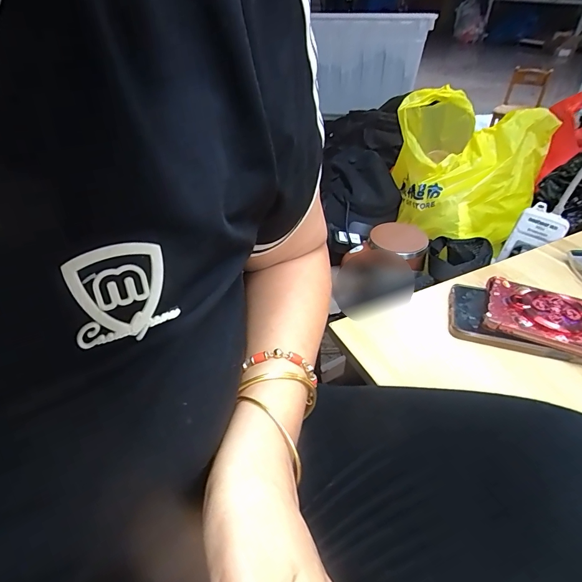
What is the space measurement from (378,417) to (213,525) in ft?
0.391

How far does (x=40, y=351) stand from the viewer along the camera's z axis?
13.8cm

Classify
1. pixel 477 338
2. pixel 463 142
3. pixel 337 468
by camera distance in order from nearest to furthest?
1. pixel 337 468
2. pixel 477 338
3. pixel 463 142

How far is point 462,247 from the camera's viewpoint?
1.936ft

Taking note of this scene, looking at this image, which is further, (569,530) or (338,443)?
(338,443)

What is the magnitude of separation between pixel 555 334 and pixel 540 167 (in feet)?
1.633

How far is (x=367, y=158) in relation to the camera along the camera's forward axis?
0.777 meters

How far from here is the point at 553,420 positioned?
7.26 inches

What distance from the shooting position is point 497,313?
0.355m

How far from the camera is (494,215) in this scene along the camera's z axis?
0.620m

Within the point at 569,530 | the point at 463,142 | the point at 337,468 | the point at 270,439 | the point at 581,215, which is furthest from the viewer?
the point at 463,142

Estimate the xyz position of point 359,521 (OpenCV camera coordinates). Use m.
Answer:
(0.036, 0.121, 0.197)

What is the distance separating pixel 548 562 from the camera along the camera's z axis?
146mm

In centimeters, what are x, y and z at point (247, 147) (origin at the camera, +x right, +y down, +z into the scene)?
(-1.8, -5.9, 15.5)

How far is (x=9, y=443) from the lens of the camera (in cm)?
14.6

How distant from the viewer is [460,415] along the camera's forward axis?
21.4 cm

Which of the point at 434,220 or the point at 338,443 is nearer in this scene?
the point at 338,443

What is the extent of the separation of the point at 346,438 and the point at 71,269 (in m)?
0.178

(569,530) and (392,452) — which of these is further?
(392,452)

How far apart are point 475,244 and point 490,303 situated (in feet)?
0.814

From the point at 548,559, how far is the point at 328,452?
0.112 metres

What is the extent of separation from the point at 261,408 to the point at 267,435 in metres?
0.015

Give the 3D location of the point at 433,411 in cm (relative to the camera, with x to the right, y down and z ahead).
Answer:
(8.5, 7.2, 22.5)
